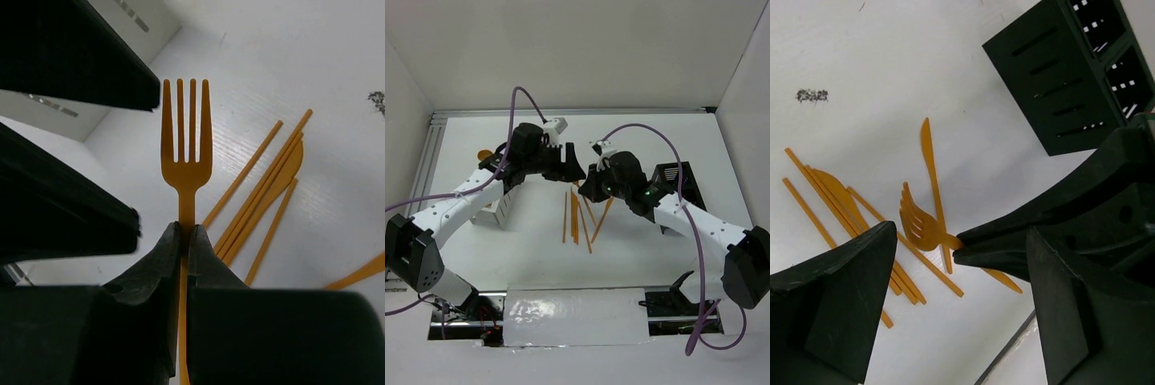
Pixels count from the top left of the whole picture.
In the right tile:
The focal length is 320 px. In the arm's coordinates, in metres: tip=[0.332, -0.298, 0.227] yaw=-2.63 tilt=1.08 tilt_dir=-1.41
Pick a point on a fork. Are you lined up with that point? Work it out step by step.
Fork: pixel (920, 220)
Spot straight below the gripper: (927, 229)
Gap right in the image: about -0.004 m
Gap up in the image: about 0.005 m
Image right, in the arm's axes = (cos(yaw), sin(yaw)) = (cos(-2.63), sin(-2.63)) = (-0.872, -0.490)
Image up, in the arm's axes = (-sin(yaw), cos(yaw)) = (0.490, -0.872)
Move = gap right * image right + gap up * image up = -0.004 * (-0.872, -0.490) + 0.005 * (0.490, -0.872) = (0.006, -0.002) m
Target = tip + move = (0.332, -0.298) + (0.006, -0.002) = (0.338, -0.300) m
Length of the move = sqrt(0.006^2 + (-0.002)^2) = 0.006 m
Lined up (within 0.02 m)? 0.006 < 0.02, so yes
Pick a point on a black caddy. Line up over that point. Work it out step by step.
Black caddy: pixel (1068, 72)
Spot straight below the gripper: (927, 229)
Gap right in the image: about 0.202 m
Gap up in the image: about 0.177 m
Image right, in the arm's axes = (cos(yaw), sin(yaw)) = (cos(-2.63), sin(-2.63)) = (-0.872, -0.490)
Image up, in the arm's axes = (-sin(yaw), cos(yaw)) = (0.490, -0.872)
Move = gap right * image right + gap up * image up = 0.202 * (-0.872, -0.490) + 0.177 * (0.490, -0.872) = (-0.089, -0.253) m
Target = tip + move = (0.332, -0.298) + (-0.089, -0.253) = (0.243, -0.551) m
Length of the move = sqrt((-0.089)^2 + (-0.253)^2) = 0.268 m
Lined up already (within 0.02 m)? 0.268 >= 0.02, so no
